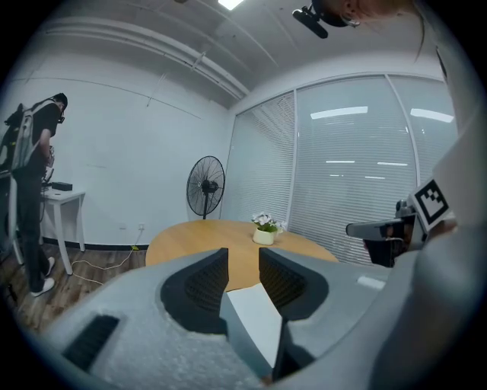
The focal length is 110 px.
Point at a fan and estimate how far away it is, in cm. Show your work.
Location: (205, 187)
Edges: (196, 213), (215, 157)
Size in pixels = √((215 - 196)² + (213 - 157)²) = 59 px
Actual size ≈ 77.4 cm
Depth = focal length · actual size / size in pixels = 110 · 77.4 / 59 = 144.3 cm
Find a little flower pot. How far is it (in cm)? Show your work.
Location: (261, 238)
Edges: (253, 235), (273, 240)
Size in pixels = √((273 - 253)² + (240 - 235)²) = 21 px
Actual size ≈ 11.9 cm
Depth = focal length · actual size / size in pixels = 110 · 11.9 / 21 = 62.3 cm
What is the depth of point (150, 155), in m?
1.240
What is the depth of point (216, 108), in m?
1.873
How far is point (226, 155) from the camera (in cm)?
184.9
